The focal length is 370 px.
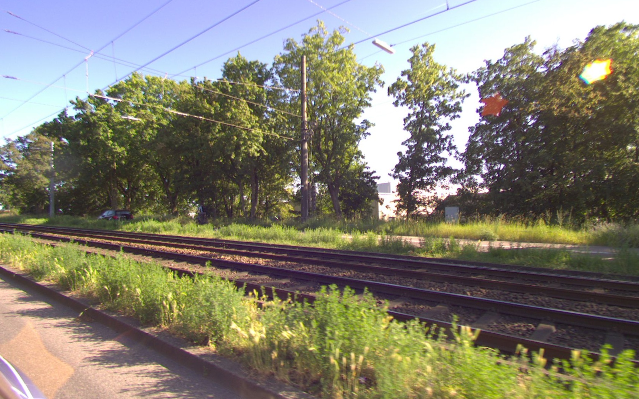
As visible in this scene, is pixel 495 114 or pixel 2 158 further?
pixel 2 158

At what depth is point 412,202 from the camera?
25803 millimetres

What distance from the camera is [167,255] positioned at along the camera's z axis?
1105 cm

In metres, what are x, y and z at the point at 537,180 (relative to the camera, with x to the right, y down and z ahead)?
(12.40, -1.07, 21.22)

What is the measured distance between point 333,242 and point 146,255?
5931 millimetres

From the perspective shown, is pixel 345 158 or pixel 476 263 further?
pixel 345 158

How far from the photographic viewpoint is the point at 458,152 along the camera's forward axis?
25.8 meters

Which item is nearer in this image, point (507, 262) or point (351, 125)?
point (507, 262)

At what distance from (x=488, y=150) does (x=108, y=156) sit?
38191 mm

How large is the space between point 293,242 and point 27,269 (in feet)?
24.9

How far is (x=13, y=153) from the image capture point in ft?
175

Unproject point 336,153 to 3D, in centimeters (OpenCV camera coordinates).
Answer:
(122, -314, 2617)

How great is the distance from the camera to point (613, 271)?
24.2 feet

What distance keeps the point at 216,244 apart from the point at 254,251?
2.71 meters

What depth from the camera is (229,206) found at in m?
40.0

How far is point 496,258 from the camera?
356 inches

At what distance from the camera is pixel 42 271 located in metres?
7.25

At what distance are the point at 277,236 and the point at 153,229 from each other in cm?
954

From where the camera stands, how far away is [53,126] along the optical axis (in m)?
41.0

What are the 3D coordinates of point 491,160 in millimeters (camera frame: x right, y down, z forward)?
(13211, -2892, 28565)

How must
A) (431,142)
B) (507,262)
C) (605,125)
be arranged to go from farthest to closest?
(431,142) → (605,125) → (507,262)

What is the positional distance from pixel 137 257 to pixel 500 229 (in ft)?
46.3

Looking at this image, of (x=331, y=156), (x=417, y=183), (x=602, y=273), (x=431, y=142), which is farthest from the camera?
(x=331, y=156)
